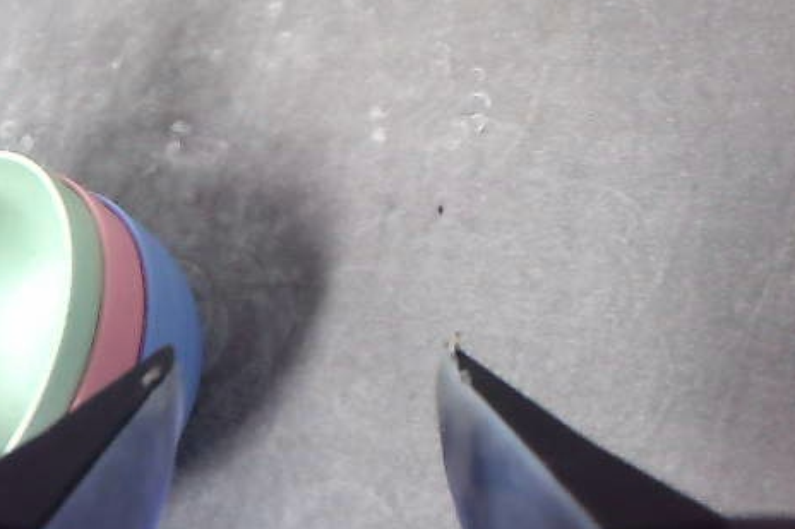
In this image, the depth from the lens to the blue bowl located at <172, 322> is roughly 30 cm.
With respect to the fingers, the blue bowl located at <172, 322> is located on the left.
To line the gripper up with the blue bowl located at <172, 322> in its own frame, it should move 5 cm to the left and 8 cm down.
